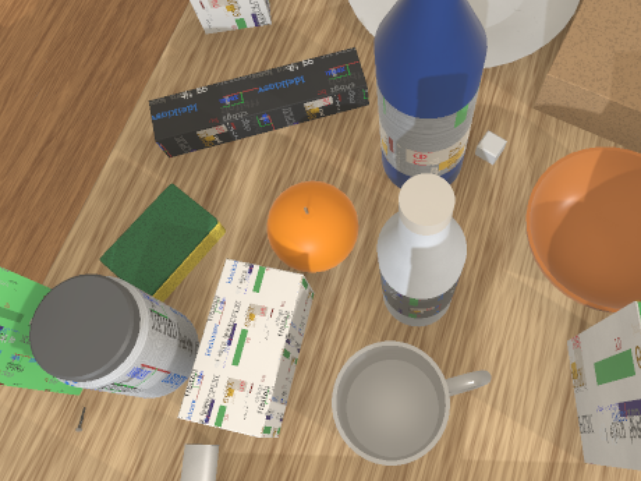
<question>So how far away from us is the surface at (457, 407) in this picture in cm?</question>
<answer>52.6</answer>
<question>Is the sponge at pixel (163, 244) out past 35 centimetres from the camera? True or false?</question>
<answer>True</answer>
<question>30 centimetres — is the mug at pixel (395, 402) closer than that to the camera? True or false?</question>
<answer>False</answer>
<question>How far is the surface at (198, 101) from me, looking through this camera in cm?</question>
<answer>59.3</answer>
